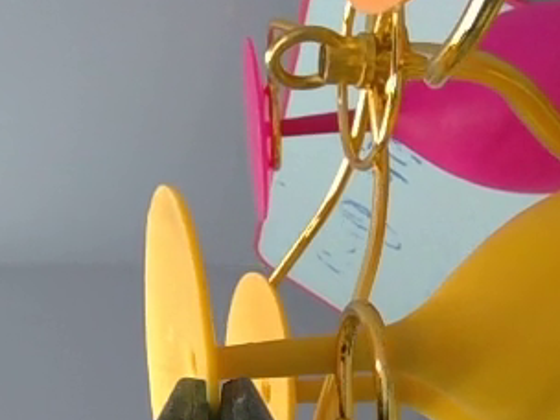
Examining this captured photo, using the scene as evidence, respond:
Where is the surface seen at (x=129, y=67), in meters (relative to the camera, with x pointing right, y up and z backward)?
(-0.134, 0.125, -0.722)

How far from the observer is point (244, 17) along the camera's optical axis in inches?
26.97

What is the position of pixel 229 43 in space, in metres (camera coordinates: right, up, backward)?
(-0.045, 0.141, -0.710)

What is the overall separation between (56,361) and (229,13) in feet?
1.675

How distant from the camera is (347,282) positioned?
2.510ft

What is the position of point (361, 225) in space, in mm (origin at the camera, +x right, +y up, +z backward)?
(69, -15, -695)

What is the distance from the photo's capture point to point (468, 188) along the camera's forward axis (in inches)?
23.34

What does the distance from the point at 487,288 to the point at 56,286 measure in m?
0.921

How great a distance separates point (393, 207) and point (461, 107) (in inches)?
12.42

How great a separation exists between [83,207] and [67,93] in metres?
0.204

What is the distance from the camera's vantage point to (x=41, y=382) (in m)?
0.951

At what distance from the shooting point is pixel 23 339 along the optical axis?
38.25 inches

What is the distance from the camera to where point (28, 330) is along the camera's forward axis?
0.978m

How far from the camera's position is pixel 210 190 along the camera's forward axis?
909 mm

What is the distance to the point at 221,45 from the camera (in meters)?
0.708

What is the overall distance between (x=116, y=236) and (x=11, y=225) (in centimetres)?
12.6

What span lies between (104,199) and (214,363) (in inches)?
30.84

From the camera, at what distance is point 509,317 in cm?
15.5
